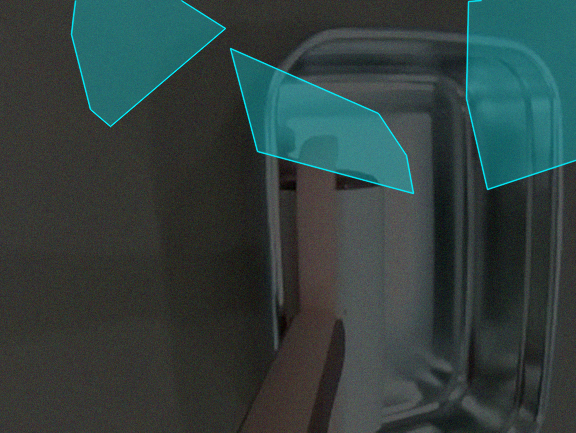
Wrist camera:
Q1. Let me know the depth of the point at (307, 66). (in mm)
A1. 237

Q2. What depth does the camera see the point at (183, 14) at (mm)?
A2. 238

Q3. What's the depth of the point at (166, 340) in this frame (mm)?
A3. 250

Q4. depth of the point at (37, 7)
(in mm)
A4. 217

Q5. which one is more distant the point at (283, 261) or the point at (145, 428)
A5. point at (145, 428)

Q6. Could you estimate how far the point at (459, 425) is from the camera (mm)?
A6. 282

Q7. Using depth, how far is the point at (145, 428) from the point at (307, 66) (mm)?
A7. 163

